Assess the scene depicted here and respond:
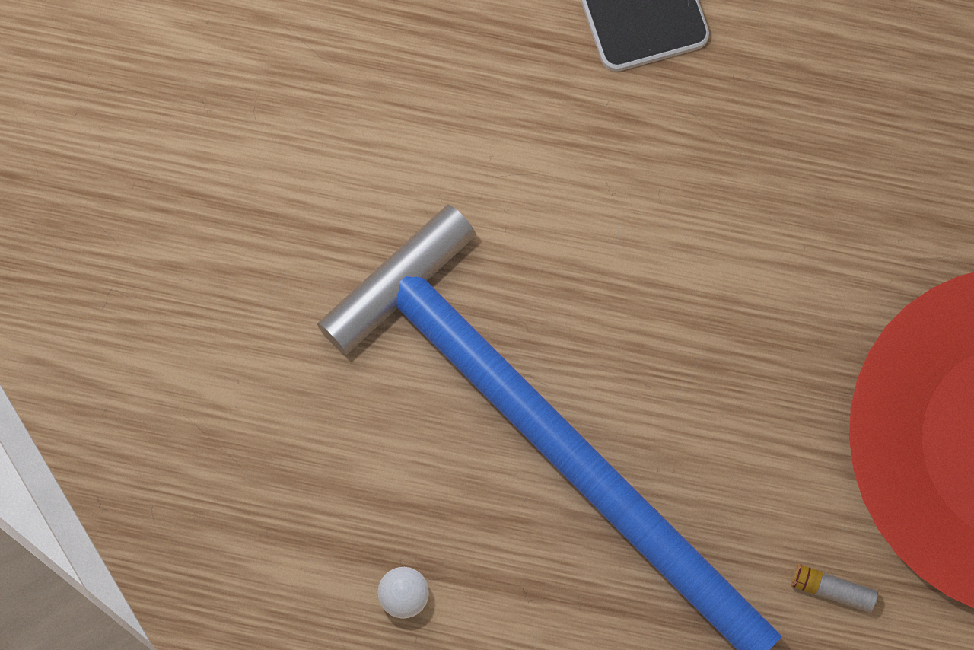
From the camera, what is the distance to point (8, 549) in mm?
826

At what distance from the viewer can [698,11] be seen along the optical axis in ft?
4.40

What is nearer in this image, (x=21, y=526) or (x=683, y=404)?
(x=21, y=526)

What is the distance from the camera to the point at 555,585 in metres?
1.25

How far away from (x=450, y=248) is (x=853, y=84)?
11.20 inches

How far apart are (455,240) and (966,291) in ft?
1.04

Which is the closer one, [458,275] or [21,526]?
[21,526]

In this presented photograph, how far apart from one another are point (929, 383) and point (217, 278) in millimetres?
445

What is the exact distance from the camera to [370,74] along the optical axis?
133.6 centimetres

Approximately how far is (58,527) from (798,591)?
0.45m

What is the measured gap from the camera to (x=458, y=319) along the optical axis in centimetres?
127.0

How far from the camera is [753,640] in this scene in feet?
4.01

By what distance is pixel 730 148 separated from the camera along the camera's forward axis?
4.354ft

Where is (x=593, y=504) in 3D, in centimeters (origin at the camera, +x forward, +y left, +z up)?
(125.1, -6.4, -10.7)

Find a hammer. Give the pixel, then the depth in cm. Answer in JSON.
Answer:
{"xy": [536, 418], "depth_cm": 125.3}

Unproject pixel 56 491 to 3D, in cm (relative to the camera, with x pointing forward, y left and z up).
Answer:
(125.2, 25.8, -10.0)

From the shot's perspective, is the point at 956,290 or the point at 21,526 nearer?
the point at 21,526

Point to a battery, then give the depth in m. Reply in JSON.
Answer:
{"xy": [834, 588], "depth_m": 1.241}

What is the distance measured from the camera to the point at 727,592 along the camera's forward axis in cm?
122.9
